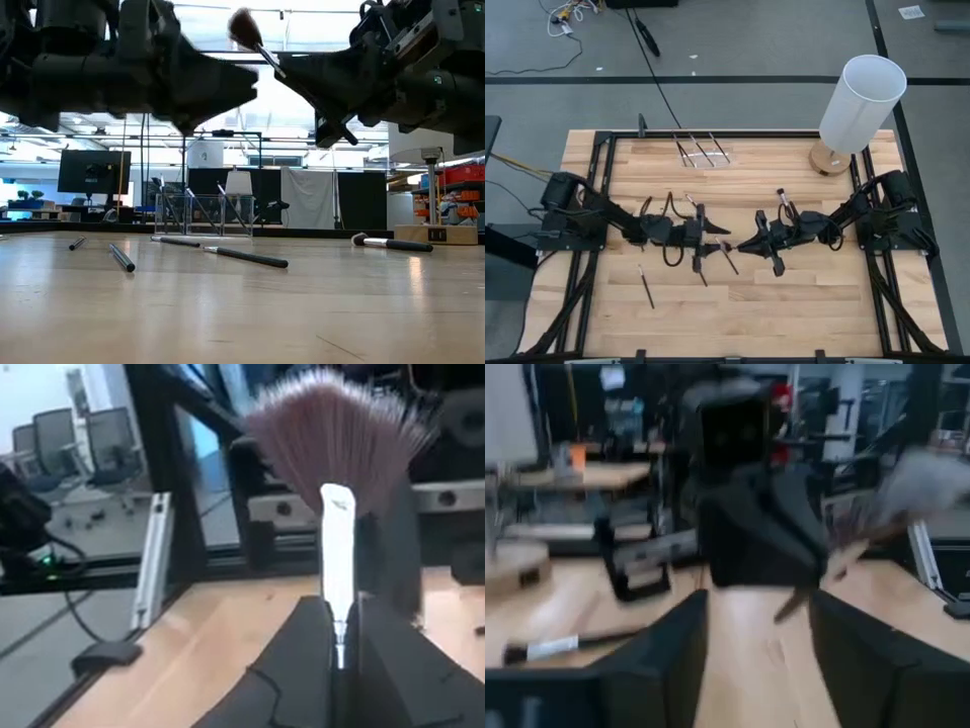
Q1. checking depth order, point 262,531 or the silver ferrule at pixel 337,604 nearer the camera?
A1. silver ferrule at pixel 337,604

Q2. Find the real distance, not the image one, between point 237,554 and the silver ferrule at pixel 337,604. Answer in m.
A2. 0.529

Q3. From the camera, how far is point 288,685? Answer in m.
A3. 0.070

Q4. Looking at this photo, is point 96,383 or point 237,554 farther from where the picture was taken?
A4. point 96,383

